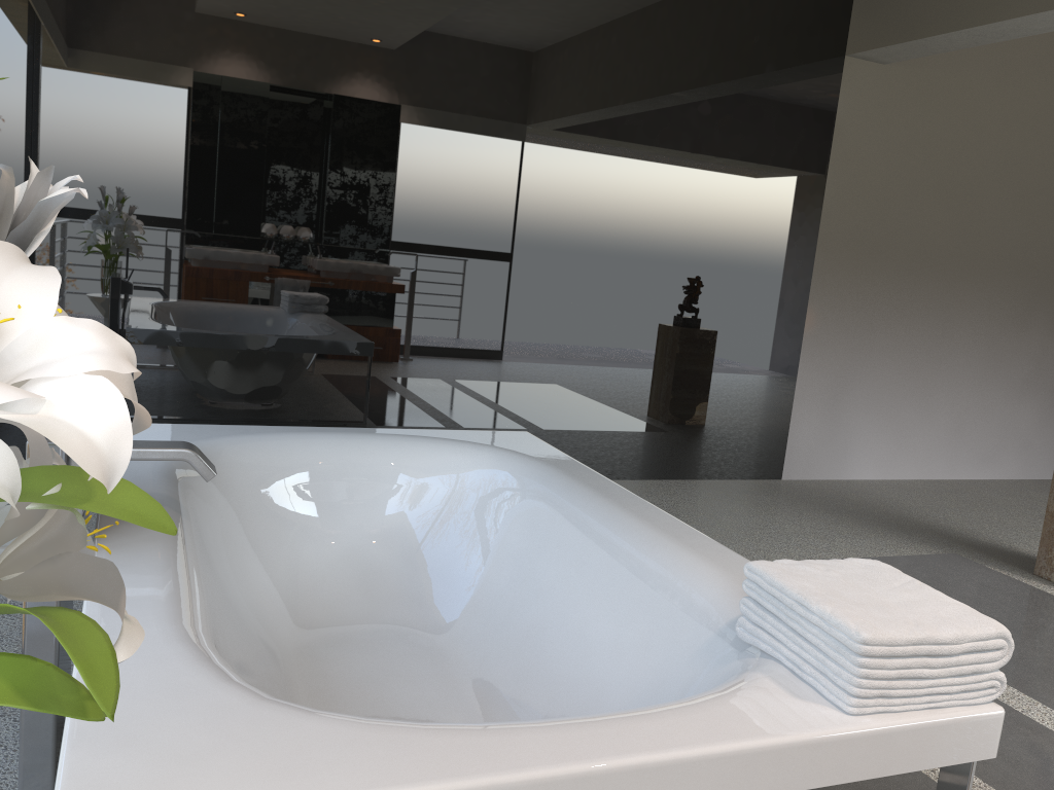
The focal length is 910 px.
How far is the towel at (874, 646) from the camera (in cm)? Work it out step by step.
Edges: (738, 632), (1011, 634)
Actual size ≈ 45.7 cm
Apparent size = √((1011 - 738)² + (634 - 632)²) = 273 px
Distance = focal length × actual size / apparent size = 910 × 45.7 / 273 = 152.3 cm
